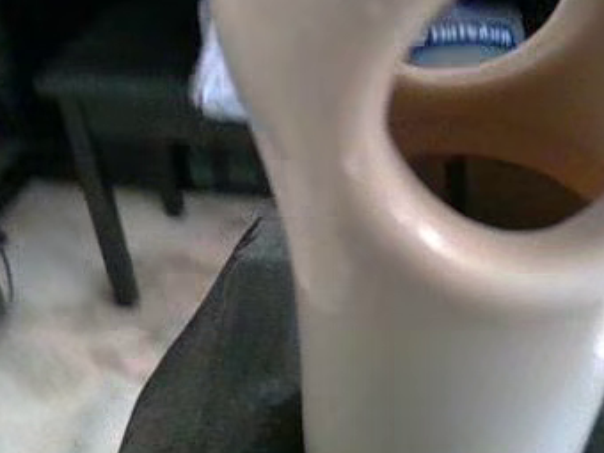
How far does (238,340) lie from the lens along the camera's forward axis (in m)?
0.067

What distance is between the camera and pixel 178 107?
89.6cm

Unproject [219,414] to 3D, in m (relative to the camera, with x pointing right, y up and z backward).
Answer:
(-0.007, -0.015, -0.061)

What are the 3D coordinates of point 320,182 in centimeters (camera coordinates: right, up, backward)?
(0.2, 0.4, -5.7)

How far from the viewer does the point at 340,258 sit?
5.8 centimetres

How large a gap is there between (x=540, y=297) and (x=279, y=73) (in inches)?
1.05

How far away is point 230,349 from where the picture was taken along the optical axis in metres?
0.066

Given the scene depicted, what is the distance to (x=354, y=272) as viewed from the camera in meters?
0.057

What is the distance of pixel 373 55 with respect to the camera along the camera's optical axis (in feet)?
0.172

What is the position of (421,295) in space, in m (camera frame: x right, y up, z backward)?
(0.009, -0.005, -0.056)

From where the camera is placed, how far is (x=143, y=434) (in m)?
0.063

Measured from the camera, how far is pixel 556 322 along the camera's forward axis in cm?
5.6

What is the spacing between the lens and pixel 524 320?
0.055 meters
